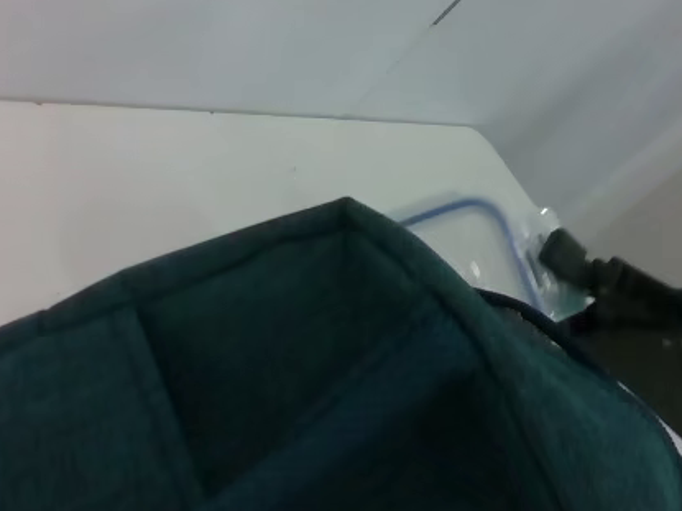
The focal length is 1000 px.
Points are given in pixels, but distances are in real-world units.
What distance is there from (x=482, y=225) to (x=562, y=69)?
0.644ft

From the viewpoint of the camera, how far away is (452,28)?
28.19 inches

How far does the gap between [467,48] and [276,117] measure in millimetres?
170

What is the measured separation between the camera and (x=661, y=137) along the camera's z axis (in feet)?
4.30

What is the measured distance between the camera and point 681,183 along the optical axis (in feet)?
5.00

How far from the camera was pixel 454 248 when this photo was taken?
0.76m

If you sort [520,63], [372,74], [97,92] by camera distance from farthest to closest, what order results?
[520,63] → [372,74] → [97,92]

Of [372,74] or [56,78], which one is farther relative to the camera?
[372,74]

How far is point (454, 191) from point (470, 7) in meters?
0.17

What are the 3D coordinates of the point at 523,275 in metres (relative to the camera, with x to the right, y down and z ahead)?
(0.148, 0.016, 0.810)

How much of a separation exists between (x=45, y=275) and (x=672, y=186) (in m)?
1.25

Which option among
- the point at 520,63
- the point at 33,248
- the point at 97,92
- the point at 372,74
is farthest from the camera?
the point at 520,63

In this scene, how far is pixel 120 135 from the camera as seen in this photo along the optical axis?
56.4cm

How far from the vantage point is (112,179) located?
0.54 metres

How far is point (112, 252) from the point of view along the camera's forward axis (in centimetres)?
50.5

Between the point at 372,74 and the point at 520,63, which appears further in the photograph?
the point at 520,63

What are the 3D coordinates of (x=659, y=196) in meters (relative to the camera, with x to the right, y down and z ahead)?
(0.498, -0.092, 1.546)

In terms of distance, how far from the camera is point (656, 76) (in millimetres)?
1075

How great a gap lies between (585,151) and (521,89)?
315 millimetres

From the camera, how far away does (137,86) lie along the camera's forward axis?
0.57 m

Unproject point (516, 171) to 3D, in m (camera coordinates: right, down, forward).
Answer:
(0.197, -0.094, 1.110)

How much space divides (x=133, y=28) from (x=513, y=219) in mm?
439

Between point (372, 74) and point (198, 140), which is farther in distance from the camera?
point (372, 74)
